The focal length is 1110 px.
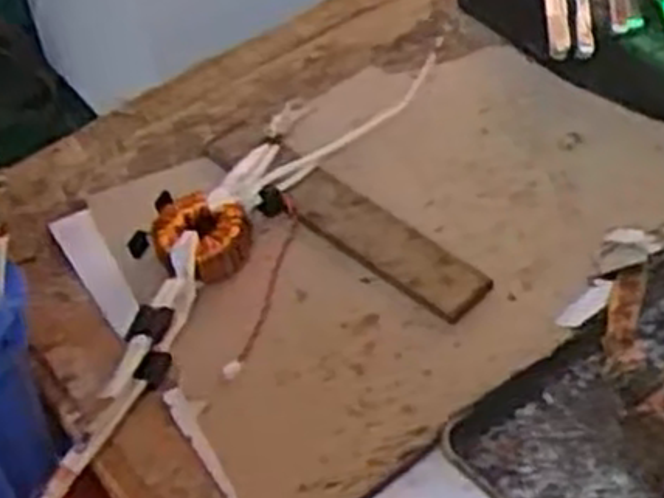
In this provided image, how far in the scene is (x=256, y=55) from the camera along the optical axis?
1104mm

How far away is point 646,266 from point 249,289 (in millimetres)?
323

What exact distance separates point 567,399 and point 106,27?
1.374m

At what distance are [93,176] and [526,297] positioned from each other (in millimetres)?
414

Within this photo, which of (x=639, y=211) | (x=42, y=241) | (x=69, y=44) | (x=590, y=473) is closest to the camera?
(x=590, y=473)

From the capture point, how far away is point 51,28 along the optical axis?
6.787ft

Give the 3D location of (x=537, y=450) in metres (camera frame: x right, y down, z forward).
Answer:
(0.144, 0.141, 0.774)

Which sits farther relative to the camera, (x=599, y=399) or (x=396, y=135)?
(x=396, y=135)

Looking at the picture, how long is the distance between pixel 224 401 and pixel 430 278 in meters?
0.195

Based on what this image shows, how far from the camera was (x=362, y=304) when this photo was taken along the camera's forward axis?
91.0 cm

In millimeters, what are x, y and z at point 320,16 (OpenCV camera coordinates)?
(-12, -236, 1129)

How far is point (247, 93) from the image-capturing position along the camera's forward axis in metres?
1.077

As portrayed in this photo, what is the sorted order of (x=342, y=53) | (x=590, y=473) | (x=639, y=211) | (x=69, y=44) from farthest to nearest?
1. (x=69, y=44)
2. (x=342, y=53)
3. (x=639, y=211)
4. (x=590, y=473)

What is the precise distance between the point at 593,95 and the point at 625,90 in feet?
0.099

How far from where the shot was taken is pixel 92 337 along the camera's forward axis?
3.030ft

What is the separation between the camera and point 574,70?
3.447 feet

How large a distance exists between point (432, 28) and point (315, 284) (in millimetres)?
352

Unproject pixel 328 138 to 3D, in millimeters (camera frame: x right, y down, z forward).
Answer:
(-3, -101, 1021)

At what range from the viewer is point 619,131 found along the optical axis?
39.12 inches

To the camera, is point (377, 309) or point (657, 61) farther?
point (657, 61)

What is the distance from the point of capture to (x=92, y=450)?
805mm

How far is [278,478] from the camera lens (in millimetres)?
795
